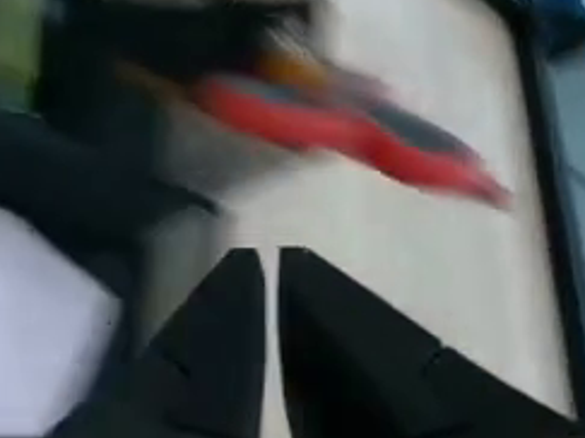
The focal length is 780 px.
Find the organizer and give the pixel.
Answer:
(68, 121)

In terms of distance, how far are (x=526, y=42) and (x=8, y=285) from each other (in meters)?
0.530

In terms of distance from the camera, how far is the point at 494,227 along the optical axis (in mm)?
547

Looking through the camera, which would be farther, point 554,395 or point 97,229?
point 554,395

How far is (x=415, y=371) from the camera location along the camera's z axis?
0.231 ft

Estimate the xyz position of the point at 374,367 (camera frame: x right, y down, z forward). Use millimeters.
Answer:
(7, 13, 71)

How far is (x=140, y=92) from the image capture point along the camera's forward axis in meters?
0.274

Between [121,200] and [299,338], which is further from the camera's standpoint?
[121,200]

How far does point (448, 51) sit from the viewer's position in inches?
22.80

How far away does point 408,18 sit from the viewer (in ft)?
1.800

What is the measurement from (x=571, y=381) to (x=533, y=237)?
3.94 inches

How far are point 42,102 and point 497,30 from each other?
1.550 feet

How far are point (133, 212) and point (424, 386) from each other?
22.5cm

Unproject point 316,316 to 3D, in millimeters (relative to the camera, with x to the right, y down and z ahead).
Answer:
(2, 10, 83)

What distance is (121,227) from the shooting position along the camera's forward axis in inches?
11.43

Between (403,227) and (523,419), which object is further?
(403,227)

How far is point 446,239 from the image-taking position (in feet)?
1.624

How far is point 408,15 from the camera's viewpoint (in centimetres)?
55.0
